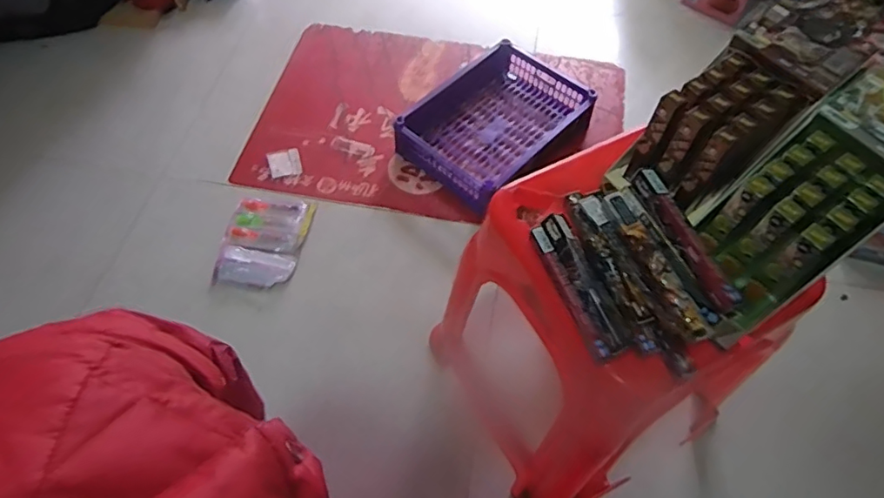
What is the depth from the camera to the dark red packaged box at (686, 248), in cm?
50.2
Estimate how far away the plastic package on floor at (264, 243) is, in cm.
115.2
